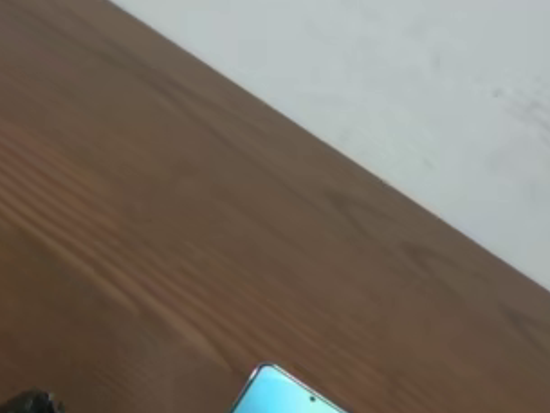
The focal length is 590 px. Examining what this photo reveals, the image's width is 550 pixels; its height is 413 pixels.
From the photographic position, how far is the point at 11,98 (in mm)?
423

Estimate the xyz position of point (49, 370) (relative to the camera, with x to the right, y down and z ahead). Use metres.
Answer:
(-0.101, 0.075, 0.274)

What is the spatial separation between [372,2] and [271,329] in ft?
1.161

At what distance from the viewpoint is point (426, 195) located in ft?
2.047

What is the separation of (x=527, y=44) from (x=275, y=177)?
27.2 cm

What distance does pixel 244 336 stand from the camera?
1.144ft

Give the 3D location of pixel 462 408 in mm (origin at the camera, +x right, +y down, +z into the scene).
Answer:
(130, 139, 390)

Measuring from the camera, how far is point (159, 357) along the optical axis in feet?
1.008

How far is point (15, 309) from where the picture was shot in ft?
0.953

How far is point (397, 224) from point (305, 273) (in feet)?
0.555

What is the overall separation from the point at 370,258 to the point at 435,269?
8.1cm

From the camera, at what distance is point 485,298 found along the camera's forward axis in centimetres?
53.3

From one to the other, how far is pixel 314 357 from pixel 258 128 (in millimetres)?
279

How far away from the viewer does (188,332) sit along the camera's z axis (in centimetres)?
33.0

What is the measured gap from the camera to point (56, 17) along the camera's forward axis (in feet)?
1.811

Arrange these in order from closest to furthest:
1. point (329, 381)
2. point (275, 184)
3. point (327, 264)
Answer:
point (329, 381) < point (327, 264) < point (275, 184)

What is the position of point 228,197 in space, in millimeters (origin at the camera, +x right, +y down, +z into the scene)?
(-34, -7, 456)

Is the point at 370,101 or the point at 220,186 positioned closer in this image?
the point at 220,186

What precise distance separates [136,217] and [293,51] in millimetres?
296

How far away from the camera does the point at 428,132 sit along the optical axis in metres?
0.597

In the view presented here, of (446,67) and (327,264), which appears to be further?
(446,67)

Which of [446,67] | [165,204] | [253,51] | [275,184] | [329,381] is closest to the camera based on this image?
[329,381]
